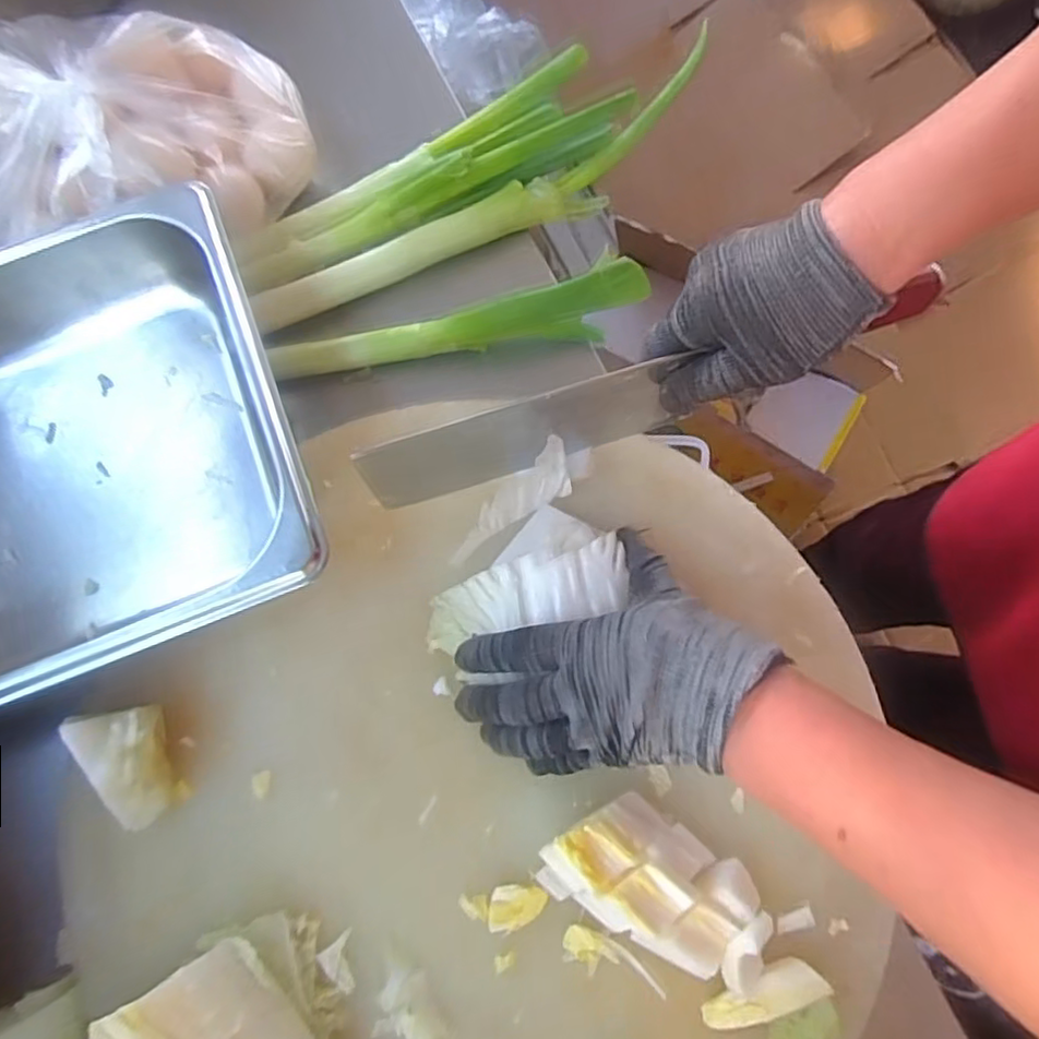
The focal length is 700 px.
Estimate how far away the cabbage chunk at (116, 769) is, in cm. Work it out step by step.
Edges: (102, 714), (144, 829)
Real size ~ 6.6 cm
Apparent size = sqrt((144 - 102)**2 + (829 - 714)**2) = 122 px
Distance from the camera = focal length * real size / apparent size = 700 * 6.6 / 122 = 37.9 cm
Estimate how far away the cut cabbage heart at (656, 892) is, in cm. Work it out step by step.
Edges: (547, 845), (760, 976)
Real size ~ 12.9 cm
Apparent size = sqrt((760 - 547)**2 + (976 - 845)**2) = 250 px
Distance from the camera = focal length * real size / apparent size = 700 * 12.9 / 250 = 36.1 cm
